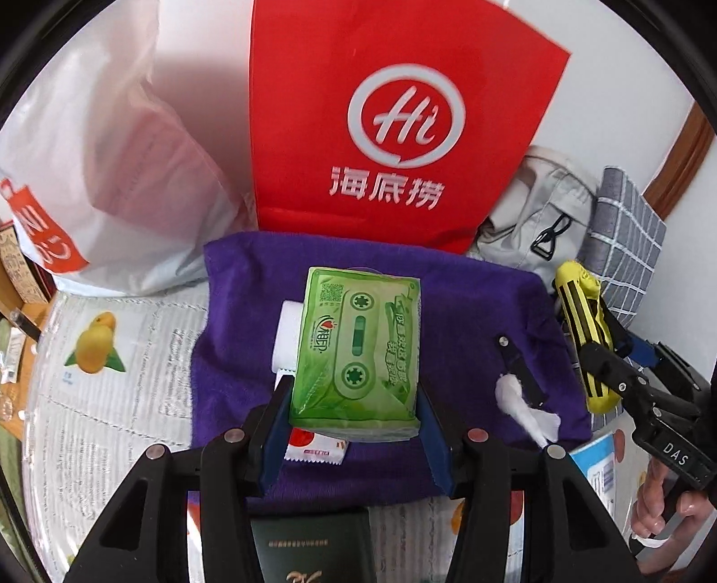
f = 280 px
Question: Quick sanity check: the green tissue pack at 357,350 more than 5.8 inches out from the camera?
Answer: no

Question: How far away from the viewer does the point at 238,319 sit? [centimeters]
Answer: 18.9 centimeters

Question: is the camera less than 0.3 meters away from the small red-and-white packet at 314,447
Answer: yes

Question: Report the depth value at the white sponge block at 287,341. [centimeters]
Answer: 18.1 centimeters

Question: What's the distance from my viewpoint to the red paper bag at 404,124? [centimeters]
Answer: 17.1 centimeters

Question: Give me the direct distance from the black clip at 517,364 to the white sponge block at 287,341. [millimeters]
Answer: 227 millimeters

